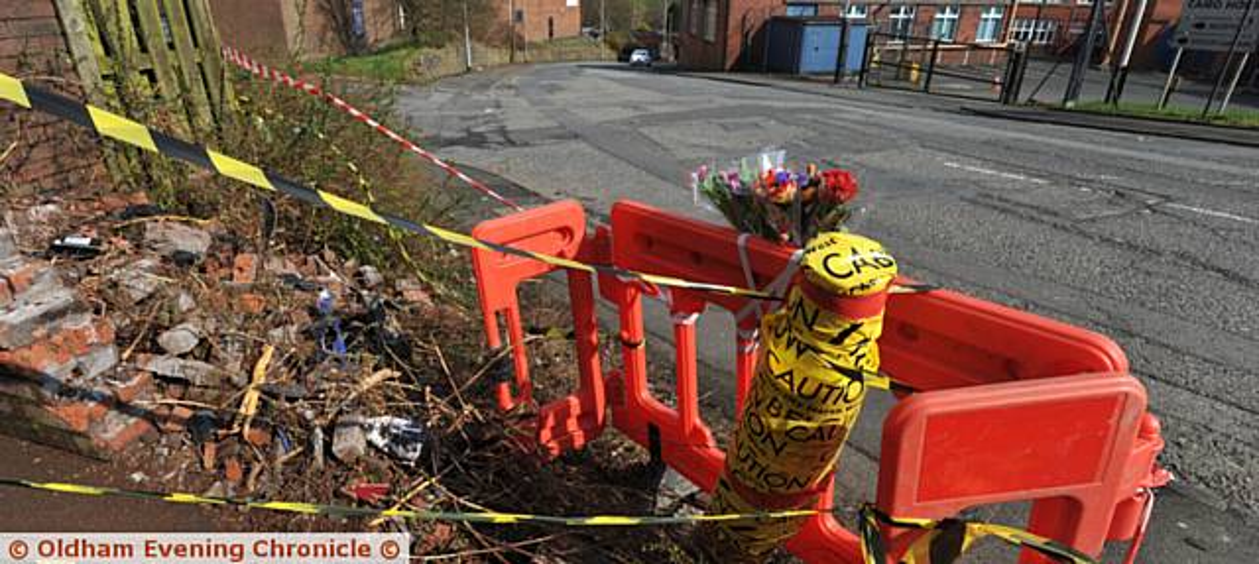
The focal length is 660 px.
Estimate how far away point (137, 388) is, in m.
2.690
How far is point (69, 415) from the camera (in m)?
2.537
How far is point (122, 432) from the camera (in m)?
2.625
